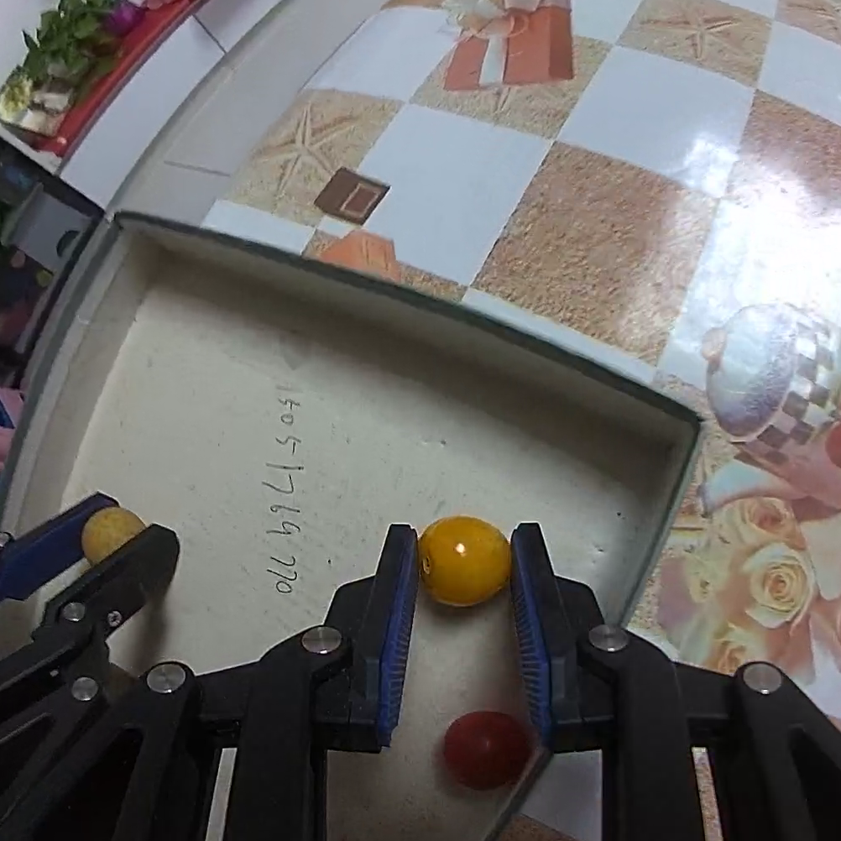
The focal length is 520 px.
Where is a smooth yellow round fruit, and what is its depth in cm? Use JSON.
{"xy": [464, 560], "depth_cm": 11.4}
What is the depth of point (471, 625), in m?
0.129
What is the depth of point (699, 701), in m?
0.065
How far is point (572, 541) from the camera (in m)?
0.129
